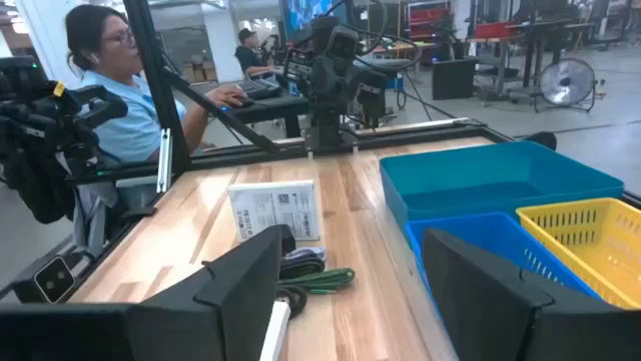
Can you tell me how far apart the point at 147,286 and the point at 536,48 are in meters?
4.72

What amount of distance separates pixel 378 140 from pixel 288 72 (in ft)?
1.00

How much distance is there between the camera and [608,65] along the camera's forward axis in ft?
14.06

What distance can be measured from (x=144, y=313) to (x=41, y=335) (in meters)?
0.01

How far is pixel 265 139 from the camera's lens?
0.78 metres

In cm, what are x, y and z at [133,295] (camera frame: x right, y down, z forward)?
(-22.8, 13.5, 38.8)

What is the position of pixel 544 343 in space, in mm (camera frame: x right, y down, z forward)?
(38, 28, 56)

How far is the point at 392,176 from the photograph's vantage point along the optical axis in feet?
1.77

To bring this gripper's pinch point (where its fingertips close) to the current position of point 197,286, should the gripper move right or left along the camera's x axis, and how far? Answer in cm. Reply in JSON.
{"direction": "left", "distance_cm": 3.6}

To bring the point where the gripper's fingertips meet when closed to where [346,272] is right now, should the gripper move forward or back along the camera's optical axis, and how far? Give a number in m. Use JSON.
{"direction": "forward", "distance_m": 0.256}

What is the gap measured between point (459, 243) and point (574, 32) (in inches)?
213.91

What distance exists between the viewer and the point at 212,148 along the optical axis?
2.882ft

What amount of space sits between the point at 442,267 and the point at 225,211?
0.52 m

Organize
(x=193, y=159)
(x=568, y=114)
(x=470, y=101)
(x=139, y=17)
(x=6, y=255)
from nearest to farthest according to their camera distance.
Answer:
1. (x=139, y=17)
2. (x=193, y=159)
3. (x=6, y=255)
4. (x=568, y=114)
5. (x=470, y=101)

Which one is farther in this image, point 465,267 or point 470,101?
point 470,101

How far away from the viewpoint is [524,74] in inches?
154.65

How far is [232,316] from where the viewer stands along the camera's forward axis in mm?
64

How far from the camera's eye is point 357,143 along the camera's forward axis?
2.578ft

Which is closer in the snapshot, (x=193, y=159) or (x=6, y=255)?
(x=193, y=159)

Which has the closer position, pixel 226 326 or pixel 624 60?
pixel 226 326

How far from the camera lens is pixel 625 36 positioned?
408.5 centimetres

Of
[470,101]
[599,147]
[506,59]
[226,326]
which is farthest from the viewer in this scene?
[470,101]

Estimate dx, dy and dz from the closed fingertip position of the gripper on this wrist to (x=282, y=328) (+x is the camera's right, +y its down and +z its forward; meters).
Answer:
(-0.045, 0.108, 0.173)

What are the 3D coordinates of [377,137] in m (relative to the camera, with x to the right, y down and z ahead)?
(0.136, -0.113, 0.820)

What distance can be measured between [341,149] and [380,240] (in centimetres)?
37.7

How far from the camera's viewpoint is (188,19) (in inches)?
140.14

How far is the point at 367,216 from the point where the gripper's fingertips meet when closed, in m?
0.40
